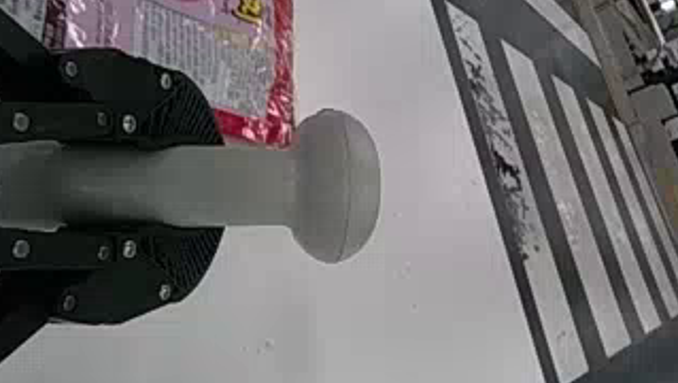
<question>From where this photo was taken, how far away is the spot at 164,39? Use cm.</question>
<answer>29.6 cm</answer>
<question>How far does the spot at 145,339 lie from the point of view of this shot? Use cm.</question>
<answer>26.3 cm</answer>
<question>what depth is the spot at 608,247 at
Use cm.</question>
<answer>338.6 cm</answer>
<question>The spot at 464,169 nearer to the lens than the spot at 562,339?</question>
<answer>Yes</answer>
<question>I want to know how far the spot at 130,35 is from the camera. Use cm.</question>
<answer>28.0 cm</answer>
<question>What depth would a depth sensor at the camera report for the spot at 581,190? Use cm.</question>
<answer>339.8 cm</answer>
<question>how far between the spot at 608,247 and the spot at 562,339
Use cm.</question>
<answer>144.3 cm</answer>
